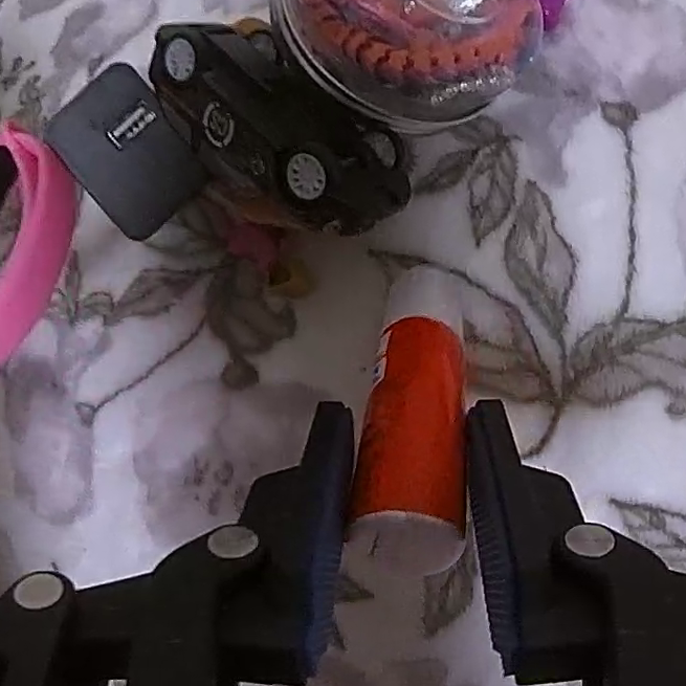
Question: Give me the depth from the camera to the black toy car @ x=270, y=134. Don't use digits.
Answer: Five inches.

